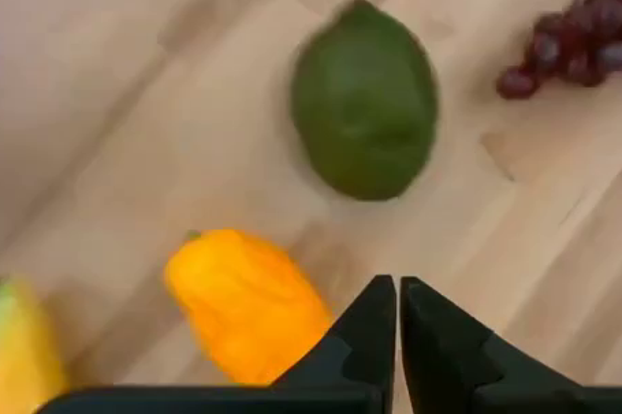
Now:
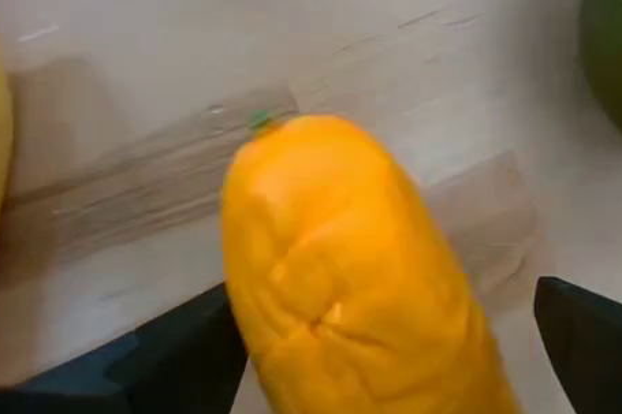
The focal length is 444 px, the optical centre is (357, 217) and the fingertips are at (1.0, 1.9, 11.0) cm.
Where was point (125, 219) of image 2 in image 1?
[137, 344]
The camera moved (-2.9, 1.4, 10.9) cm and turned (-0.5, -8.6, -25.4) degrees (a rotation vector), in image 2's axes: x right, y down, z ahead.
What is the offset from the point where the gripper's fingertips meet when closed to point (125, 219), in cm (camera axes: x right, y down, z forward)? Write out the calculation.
Match in image 1: (137, 344)
Lens distortion: small
Corrected for the turn = (137, 344) rotated by (0.5, 8.6, 25.4) degrees = (184, 246)
Parallax in x = 184 - 125 = 59 px
Pixels from centre = 184 - 357 = -173 px
Depth = (focal length · move right - pixels from centre · move ahead) / parallax = (444 · (-2.9) - (-173) · 10.9) / 59 = (-1287.6 - (-1885.7)) / 59 = 598.1 / 59 = 10.1 cm
Right of the camera = (x - centre x) · depth / focal length = (125 - 357) · 10.1 / 444 = -5.3 cm
Down from the camera = (y - centre y) · depth / focal length = (219 - 217) · 10.1 / 444 = 0.0 cm
From the fingertips = (right, down, depth) - fingertips = (-5.3, 0.0, 10.1) - (1.0, 1.9, 11.0) = (-6.3, -1.9, -0.9) cm
Is that point where the fingertips would close? no
